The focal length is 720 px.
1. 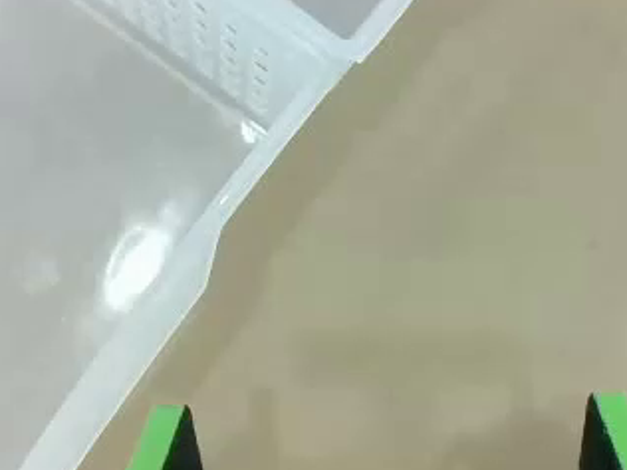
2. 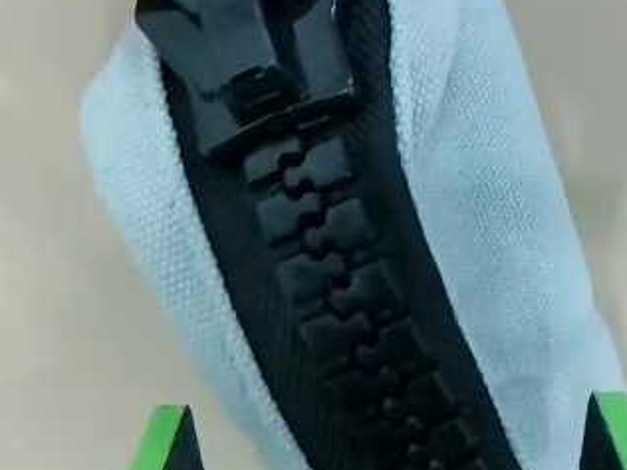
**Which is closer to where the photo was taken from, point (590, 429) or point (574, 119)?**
Point (590, 429).

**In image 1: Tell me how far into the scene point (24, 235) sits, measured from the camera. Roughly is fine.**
26 cm.

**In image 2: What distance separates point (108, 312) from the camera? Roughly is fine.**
19 cm.

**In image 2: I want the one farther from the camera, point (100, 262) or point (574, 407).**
Point (100, 262).

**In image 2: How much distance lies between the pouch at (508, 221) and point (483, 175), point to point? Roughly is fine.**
1 cm.

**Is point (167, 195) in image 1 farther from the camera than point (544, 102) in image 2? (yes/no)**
Yes.

